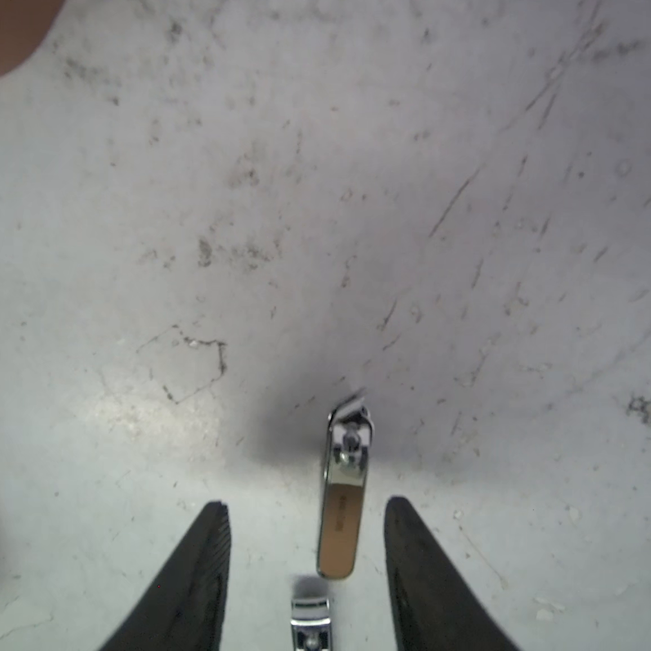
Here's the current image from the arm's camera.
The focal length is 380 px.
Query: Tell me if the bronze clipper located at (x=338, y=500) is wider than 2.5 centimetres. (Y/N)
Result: N
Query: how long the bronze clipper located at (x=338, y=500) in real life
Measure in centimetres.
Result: 5.6
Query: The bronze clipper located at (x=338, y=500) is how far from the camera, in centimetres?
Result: 10.9
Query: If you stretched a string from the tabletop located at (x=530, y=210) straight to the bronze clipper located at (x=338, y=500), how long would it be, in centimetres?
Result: 9.2
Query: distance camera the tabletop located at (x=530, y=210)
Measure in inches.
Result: 4.0
